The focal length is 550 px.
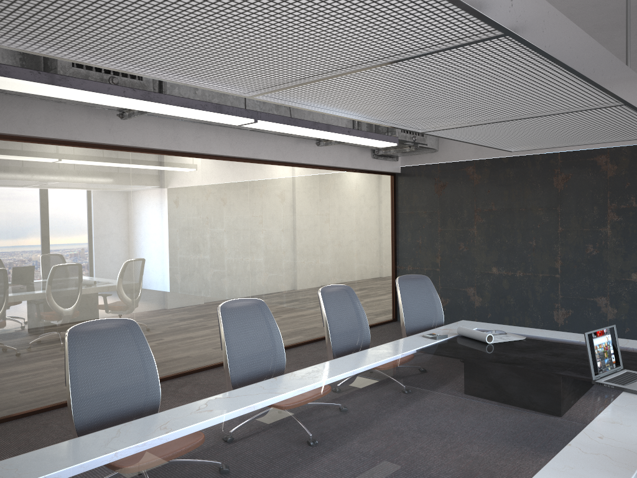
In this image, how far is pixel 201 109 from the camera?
3.93 m

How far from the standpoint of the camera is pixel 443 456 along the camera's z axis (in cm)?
214

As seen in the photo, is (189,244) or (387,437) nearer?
(387,437)

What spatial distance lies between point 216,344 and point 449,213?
13.5 feet

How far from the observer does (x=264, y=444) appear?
7.51ft

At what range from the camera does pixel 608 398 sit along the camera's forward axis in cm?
280

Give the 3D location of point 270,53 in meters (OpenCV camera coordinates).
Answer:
(-0.18, -0.71, 2.12)

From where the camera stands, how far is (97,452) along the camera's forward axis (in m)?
2.23

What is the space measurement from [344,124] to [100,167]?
2708 millimetres

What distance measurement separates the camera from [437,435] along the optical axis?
2347 mm

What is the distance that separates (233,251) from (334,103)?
379 centimetres

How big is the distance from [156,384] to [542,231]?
6065 millimetres

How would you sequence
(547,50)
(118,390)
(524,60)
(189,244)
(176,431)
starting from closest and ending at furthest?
(547,50), (524,60), (176,431), (118,390), (189,244)

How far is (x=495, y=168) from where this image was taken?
312 inches

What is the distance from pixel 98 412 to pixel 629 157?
6.63 metres

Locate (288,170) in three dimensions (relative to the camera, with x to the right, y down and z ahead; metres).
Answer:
(-0.39, -0.89, 7.24)

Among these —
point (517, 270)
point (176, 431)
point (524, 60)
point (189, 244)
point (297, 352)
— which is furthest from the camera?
point (517, 270)

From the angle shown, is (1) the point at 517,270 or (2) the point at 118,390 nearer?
(2) the point at 118,390

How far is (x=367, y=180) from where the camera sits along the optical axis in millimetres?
8536

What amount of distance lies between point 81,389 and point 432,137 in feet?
20.6

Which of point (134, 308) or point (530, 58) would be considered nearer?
point (530, 58)

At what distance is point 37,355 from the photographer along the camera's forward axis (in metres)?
4.90

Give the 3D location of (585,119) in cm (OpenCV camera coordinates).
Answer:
(176, -79, 364)
